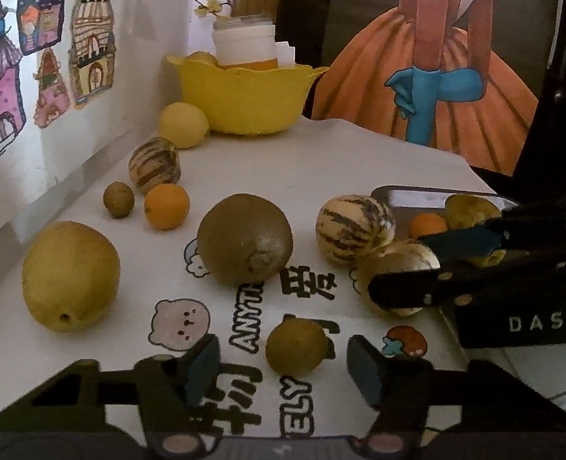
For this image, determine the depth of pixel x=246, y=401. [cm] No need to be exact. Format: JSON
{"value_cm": 14}
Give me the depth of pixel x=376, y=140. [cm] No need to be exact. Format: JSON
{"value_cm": 53}
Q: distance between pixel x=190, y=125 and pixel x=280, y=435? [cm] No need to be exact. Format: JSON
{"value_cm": 34}
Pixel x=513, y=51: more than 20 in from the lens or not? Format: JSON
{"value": true}
